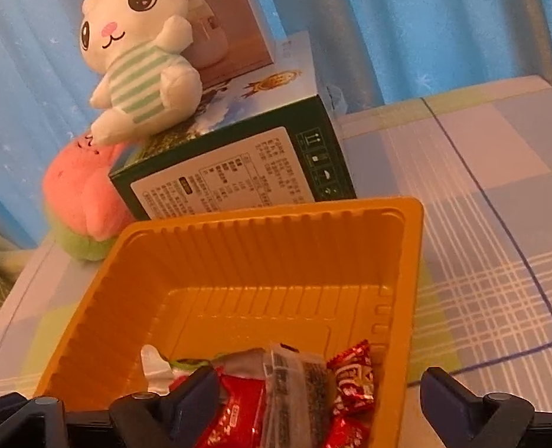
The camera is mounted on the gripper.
**does the surface at (208,315) exceed 74 cm in distance from the camera**
Nope

**Give the depth of the surface at (516,168) relative to the camera. Roughly is fine.**
38 cm

**depth check: the surface at (457,54) vs the surface at (209,70), which is farther**
The surface at (457,54)

**Based on this photo, what's the distance between the surface at (524,323) and the surface at (29,208)? Roughly is fine.**
133 cm

**Which object lies further away from the lens, the surface at (29,208) or the surface at (524,323)?**
The surface at (29,208)

**How far is the surface at (423,129) from where the picture was taken? Roughly is fine.**
49 cm

**For the log: distance between the surface at (208,315) and the surface at (516,168)? Roughly is fine.**
32 cm

